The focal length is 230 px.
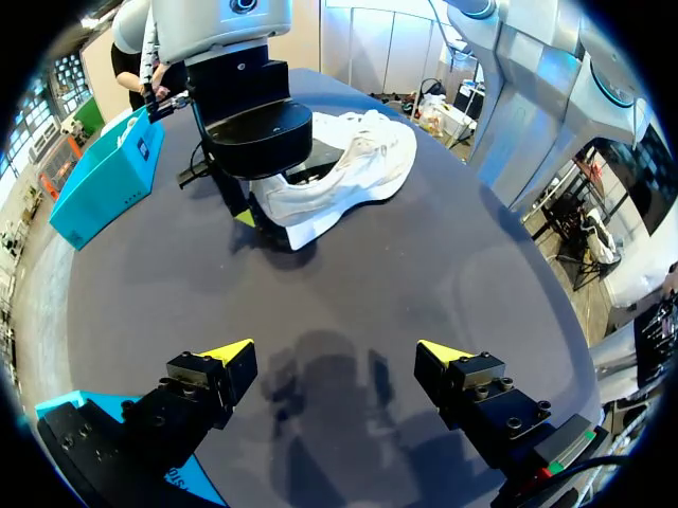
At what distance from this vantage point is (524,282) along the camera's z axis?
0.879ft

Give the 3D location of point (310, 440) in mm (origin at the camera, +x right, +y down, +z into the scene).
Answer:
(-27, 190, 176)

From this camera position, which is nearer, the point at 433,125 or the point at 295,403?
the point at 295,403

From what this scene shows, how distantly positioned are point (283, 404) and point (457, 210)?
37.3cm

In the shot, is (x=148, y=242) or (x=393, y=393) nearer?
(x=393, y=393)

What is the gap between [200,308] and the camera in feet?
0.79

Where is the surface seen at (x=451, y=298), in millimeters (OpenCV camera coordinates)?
(146, 51, 256)

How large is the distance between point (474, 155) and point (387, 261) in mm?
720

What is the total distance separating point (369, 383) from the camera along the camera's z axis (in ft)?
0.69

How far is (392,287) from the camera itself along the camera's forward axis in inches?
10.36

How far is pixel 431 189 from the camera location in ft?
1.14

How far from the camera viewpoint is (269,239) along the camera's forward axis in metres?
0.29

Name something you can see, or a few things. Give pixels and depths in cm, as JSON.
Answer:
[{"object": "shoe", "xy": [339, 175], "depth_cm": 23.7}]

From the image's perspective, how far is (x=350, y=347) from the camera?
22.8 centimetres

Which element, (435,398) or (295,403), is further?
(295,403)

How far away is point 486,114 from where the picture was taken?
0.52m

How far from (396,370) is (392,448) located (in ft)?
0.31

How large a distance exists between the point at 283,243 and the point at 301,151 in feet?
0.57
